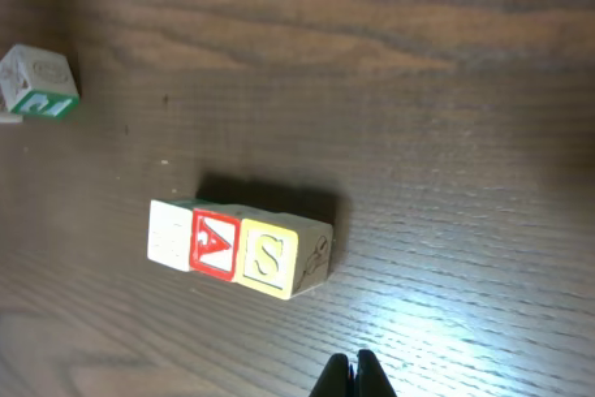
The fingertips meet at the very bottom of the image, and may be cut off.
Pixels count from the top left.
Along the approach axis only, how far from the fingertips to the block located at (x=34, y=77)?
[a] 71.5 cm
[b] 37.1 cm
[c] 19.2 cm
[c] 19.2 cm
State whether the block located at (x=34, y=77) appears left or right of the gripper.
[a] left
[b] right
[a] left
